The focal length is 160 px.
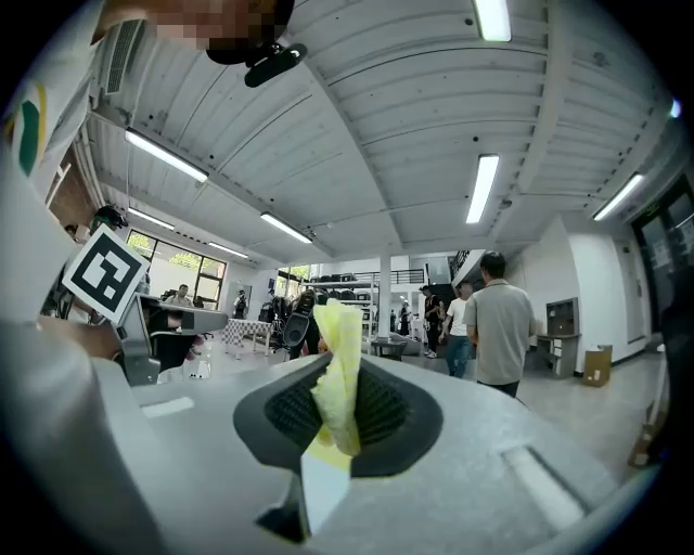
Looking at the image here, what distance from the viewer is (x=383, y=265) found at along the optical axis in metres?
3.809

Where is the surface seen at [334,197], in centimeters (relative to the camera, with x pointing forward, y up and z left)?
(244.5, 119.6, 13.2)

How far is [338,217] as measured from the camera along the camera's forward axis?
2.951 metres

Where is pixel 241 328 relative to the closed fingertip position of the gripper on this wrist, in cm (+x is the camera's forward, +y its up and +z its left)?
(269.7, -102.5, 196.6)

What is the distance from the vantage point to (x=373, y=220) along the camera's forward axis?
9.626 feet

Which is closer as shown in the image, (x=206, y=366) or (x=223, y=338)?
(x=206, y=366)

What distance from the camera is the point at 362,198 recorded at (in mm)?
2408

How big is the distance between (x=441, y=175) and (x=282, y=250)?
13.960 feet

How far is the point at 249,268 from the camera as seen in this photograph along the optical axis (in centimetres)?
521.1

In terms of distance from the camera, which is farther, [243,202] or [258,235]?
[258,235]

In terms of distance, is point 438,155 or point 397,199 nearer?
point 438,155

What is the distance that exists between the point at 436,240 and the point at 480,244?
3.284ft

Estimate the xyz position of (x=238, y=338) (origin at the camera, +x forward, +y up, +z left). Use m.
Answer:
(2.731, -1.259, 2.023)

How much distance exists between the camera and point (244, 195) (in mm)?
2265

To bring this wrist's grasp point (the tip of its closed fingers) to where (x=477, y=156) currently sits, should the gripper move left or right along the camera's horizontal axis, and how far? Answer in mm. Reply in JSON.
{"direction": "right", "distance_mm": 1559}

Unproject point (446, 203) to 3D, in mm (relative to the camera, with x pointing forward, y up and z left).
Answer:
(2196, 1100, -1611)

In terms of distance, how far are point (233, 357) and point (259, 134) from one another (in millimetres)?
3715

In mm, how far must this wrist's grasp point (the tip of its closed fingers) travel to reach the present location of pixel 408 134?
2032

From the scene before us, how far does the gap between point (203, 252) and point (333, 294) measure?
4483 millimetres

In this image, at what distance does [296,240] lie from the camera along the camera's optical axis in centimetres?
390.8

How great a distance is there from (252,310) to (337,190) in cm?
470.8

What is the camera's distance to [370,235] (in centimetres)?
351.8

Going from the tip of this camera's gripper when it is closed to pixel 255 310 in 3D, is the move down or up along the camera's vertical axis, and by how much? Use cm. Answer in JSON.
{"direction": "down", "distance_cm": 118.9}

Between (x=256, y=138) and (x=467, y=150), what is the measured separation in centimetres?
237.0

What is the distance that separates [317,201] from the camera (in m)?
2.532

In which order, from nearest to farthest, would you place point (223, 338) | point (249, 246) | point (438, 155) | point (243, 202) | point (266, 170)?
point (438, 155) → point (266, 170) → point (243, 202) → point (223, 338) → point (249, 246)

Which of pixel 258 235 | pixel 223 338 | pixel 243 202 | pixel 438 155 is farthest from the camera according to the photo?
pixel 258 235
